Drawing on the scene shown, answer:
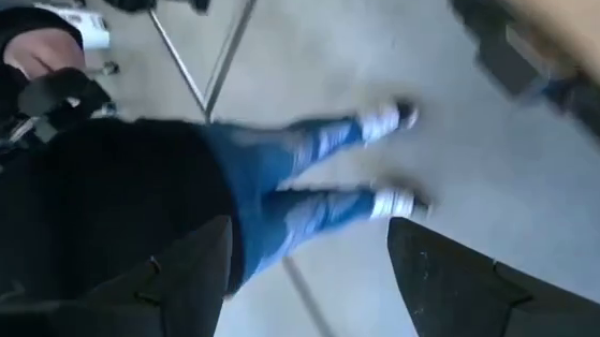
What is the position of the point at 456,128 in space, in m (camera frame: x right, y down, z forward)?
(0.510, -0.131, 1.165)

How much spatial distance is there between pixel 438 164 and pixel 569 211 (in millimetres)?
381

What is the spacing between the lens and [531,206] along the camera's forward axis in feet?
3.416

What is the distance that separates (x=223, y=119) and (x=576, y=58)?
2.143 meters

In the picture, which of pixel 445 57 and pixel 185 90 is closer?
pixel 445 57

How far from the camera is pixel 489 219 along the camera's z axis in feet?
3.721

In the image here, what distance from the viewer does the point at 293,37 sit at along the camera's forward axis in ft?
5.384

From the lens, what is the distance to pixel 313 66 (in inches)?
62.36

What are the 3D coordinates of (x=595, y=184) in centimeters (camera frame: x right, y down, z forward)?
(75.8, 4.1, 93.3)

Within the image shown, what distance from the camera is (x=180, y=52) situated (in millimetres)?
2506

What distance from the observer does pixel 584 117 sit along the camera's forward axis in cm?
24.9

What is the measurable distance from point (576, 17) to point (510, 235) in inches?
39.95

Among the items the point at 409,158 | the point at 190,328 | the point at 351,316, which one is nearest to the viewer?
the point at 190,328

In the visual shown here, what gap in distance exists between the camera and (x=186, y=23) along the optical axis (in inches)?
92.90

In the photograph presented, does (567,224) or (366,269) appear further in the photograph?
(366,269)

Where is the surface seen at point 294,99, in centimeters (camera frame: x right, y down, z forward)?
(-2.8, -33.9, 171.9)

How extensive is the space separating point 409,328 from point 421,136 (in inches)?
31.71

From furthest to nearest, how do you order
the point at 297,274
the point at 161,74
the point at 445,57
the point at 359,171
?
the point at 161,74 → the point at 297,274 → the point at 359,171 → the point at 445,57

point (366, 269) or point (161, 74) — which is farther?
point (161, 74)

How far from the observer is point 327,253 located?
1.738 metres

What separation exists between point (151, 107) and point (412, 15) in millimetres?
2600

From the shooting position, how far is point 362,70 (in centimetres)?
139.8

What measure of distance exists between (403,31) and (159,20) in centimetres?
215.2
